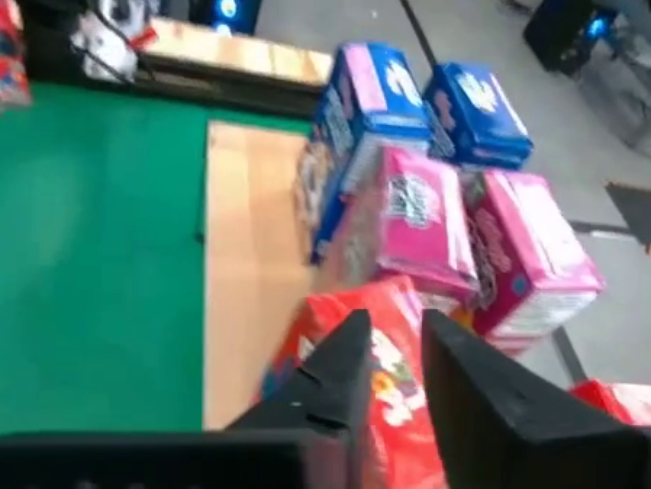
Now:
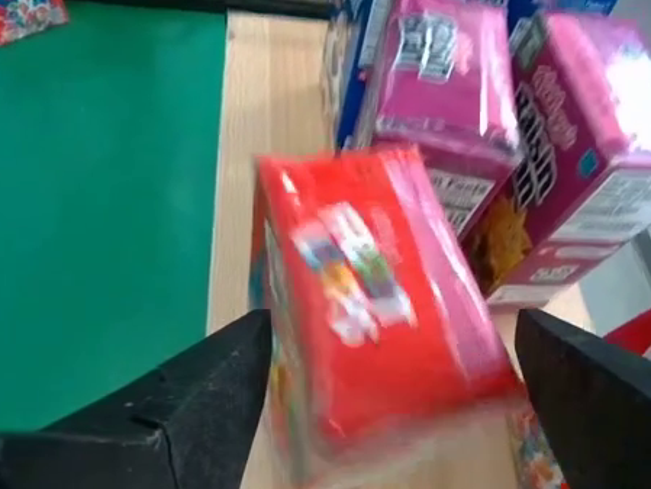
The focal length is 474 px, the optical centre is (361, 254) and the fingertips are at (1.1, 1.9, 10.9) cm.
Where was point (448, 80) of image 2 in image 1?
[426, 226]
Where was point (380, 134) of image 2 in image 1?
[382, 267]
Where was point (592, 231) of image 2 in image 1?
[522, 329]
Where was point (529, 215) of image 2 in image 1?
[476, 317]
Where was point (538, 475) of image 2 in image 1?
out of view
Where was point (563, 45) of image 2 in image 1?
[498, 198]
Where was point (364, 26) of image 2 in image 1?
[348, 165]
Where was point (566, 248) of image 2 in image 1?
[504, 341]
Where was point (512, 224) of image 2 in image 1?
[461, 320]
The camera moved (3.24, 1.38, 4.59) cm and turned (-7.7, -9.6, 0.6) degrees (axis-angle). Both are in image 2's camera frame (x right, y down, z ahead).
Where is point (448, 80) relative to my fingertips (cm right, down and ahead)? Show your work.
In image 1: (426, 226)
Lens distortion: small
Without the rotation = (426, 226) rotated by (7.7, 9.6, -0.6) degrees = (511, 157)
Disparity in y = 157 - 80 = 77 px
Pixels from centre = 157 - 254 = -97 px
Depth = (focal length * move down - pixels from centre * move ahead) / disparity = (474 * 1.38 - (-97) * 4.59) / 77 = (654.12 - (-445.23)) / 77 = 1099.35 / 77 = 14.3 cm
Right of the camera = (x - centre x) * depth / focal length = (448 - 361) * 14.3 / 474 = 2.6 cm
Down from the camera = (y - centre y) * depth / focal length = (80 - 254) * 14.3 / 474 = -5.2 cm
From the fingertips = (right, down, depth) - fingertips = (2.6, -5.2, 14.3) - (1.1, 1.9, 10.9) = (1.5, -7.1, 3.4) cm
If I closed now, would that point be between the fingertips? no
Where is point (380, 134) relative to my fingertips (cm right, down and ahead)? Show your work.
In image 1: (382, 267)
Lens distortion: small
Without the rotation = (382, 267) rotated by (7.7, 9.6, -0.6) degrees = (463, 202)
Disparity in x = 463 - 380 = 83 px
Pixels from centre = 463 - 361 = 102 px
Depth = (focal length * move right - pixels from centre * move ahead) / disparity = (474 * 3.24 - 102 * 4.59) / 83 = (1535.76 - 468.18) / 83 = 1067.58 / 83 = 12.9 cm
Right of the camera = (x - centre x) * depth / focal length = (380 - 361) * 12.9 / 474 = 0.5 cm
Down from the camera = (y - centre y) * depth / focal length = (134 - 254) * 12.9 / 474 = -3.3 cm
From the fingertips = (right, down, depth) - fingertips = (0.5, -3.3, 12.9) - (1.1, 1.9, 10.9) = (-0.6, -5.2, 2.0) cm
If I closed now, would that point be between the fingertips? no
